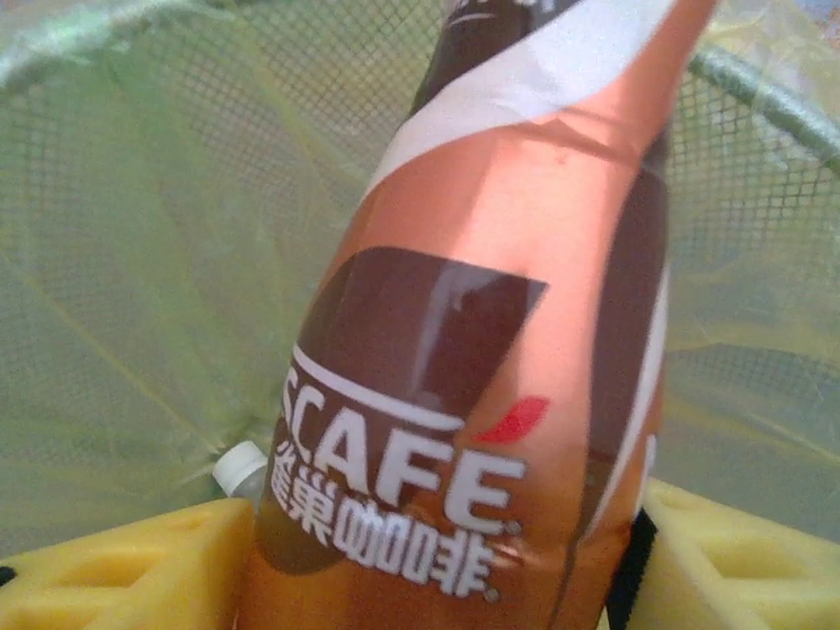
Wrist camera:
how far left-right is the yellow-green bag located at [131, 263] relative to the hand
1: 9.0 centimetres right
2: 9.0 centimetres left
Answer: 2: 9.0 centimetres left
Quick one: depth of the yellow-green bag located at [131, 263]?
1: 16.0 centimetres
2: 23.5 centimetres
Answer: 1: 16.0 centimetres
How big a vertical shift, in the gripper's frame, aims the gripper at the yellow-green bag located at [131, 263] in cm?
Answer: 1.7 centimetres up
